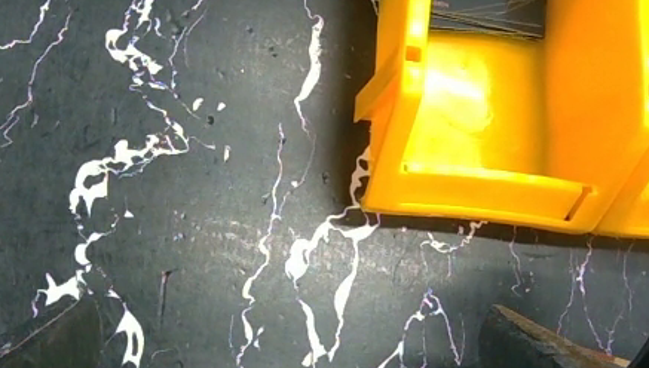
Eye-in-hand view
> What distance is the point at (82, 98) from the camera at (centimeters)?
~31.0 cm
> How far apart are the point at (361, 299) and the point at (82, 98) in real space, point to point (centimeters)?
~16.8 cm
> For this image, determine the depth of the point at (361, 299). Measure in centimeters.
~32.1 cm
> distance camera the point at (116, 77)
Measure in centimeters.
~31.6 cm
> Compute the depth of the point at (461, 204) in camera coordinates. Measure in centimeters.
~30.8 cm
> Tell me the distance from the camera to the point at (220, 126). Measure in centimeters.
~32.3 cm
> From the camera, how far is the point at (346, 221) (centimeters)?
~32.8 cm
> Camera-to-point at (52, 224) range (centimeters)?
~29.3 cm
